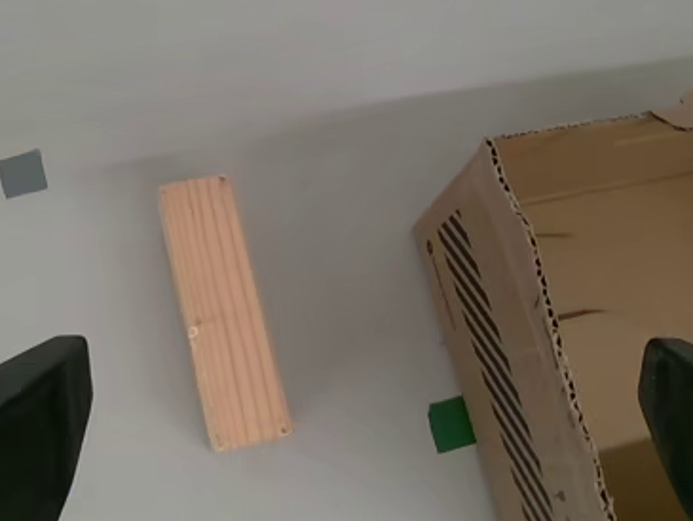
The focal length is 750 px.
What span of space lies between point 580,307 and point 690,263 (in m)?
0.075

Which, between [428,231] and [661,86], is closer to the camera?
[428,231]

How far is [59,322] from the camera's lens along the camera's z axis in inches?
14.65

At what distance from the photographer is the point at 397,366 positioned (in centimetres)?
40.2

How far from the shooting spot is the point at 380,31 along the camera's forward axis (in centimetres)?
45.1

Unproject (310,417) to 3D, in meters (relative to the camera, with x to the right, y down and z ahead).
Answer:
(-0.019, 0.080, 0.385)

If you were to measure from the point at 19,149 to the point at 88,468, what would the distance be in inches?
6.79

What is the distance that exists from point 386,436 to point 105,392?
144 mm

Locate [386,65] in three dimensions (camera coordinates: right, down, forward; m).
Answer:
(0.023, -0.115, 0.445)

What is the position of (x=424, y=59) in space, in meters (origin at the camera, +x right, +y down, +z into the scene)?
(0.046, -0.120, 0.451)

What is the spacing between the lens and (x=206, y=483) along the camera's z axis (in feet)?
1.200

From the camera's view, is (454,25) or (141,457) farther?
(454,25)

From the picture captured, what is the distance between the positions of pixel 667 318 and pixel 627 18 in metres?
0.193

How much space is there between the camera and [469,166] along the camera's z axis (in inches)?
12.95

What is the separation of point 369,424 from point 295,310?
7.0 centimetres

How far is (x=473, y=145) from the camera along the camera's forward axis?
0.442 m

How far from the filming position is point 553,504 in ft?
1.038

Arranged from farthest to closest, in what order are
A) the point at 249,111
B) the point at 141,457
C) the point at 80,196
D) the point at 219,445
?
the point at 249,111
the point at 80,196
the point at 141,457
the point at 219,445

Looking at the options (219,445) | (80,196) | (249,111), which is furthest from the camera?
(249,111)

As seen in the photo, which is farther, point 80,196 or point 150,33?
point 150,33

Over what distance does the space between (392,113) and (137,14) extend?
15.9 cm

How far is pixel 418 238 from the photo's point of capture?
0.416 meters

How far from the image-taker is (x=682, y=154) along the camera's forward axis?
1.378 feet
